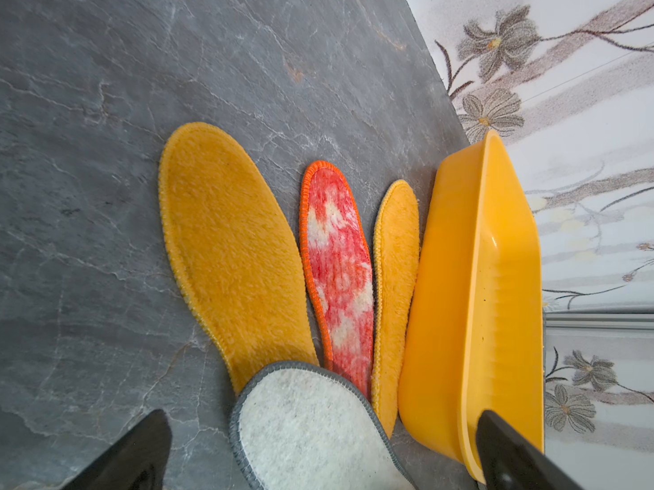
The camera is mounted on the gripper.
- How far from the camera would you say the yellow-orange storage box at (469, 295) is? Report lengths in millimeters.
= 253
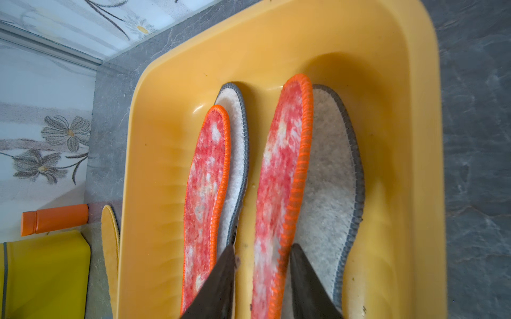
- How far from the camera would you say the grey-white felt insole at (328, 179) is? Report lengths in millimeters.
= 129
